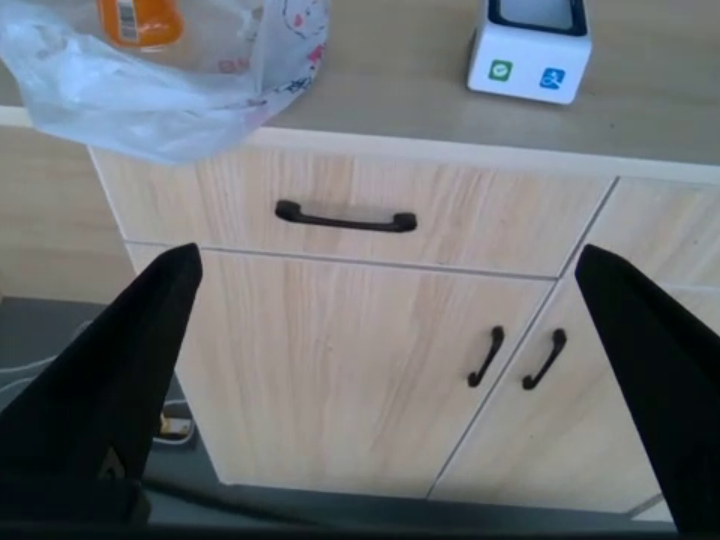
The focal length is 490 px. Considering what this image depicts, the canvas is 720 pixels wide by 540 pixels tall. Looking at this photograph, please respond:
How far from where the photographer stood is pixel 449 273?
0.497 metres

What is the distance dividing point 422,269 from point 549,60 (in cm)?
21.4

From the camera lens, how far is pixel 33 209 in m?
1.109

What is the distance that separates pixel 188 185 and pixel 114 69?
0.457 ft

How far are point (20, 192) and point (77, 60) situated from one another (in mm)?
952

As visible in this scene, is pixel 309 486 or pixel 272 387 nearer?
pixel 272 387

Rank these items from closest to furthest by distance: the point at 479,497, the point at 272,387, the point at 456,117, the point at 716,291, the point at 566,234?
1. the point at 456,117
2. the point at 566,234
3. the point at 716,291
4. the point at 272,387
5. the point at 479,497

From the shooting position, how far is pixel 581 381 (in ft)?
2.092

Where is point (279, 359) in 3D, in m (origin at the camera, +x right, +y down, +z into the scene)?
(-0.106, 0.117, 0.644)

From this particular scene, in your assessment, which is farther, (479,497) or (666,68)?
(479,497)

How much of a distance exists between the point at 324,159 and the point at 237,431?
58.2 cm

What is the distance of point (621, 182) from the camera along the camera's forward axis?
0.403 m

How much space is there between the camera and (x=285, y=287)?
532 millimetres

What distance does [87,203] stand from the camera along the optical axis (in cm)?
109.2

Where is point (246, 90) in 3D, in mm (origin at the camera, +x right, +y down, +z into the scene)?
(-82, -129, 357)

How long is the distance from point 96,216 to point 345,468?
781 millimetres

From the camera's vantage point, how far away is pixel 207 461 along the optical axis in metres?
1.137

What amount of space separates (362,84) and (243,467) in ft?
2.582

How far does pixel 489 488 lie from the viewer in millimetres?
951

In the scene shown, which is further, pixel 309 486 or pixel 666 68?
pixel 309 486

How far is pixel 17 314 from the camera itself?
4.337 feet

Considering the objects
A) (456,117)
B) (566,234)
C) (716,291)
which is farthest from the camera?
(716,291)

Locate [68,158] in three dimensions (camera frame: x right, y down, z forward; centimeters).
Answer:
(-59.7, -22.8, 100.2)
